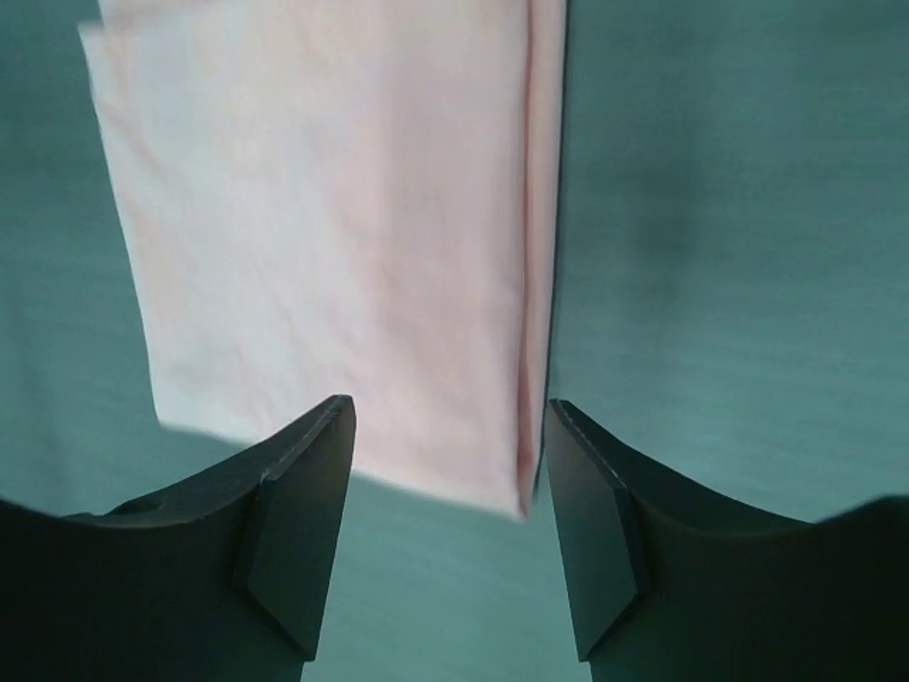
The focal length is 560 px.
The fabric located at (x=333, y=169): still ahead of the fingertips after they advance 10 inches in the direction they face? no
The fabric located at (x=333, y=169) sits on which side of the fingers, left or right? left
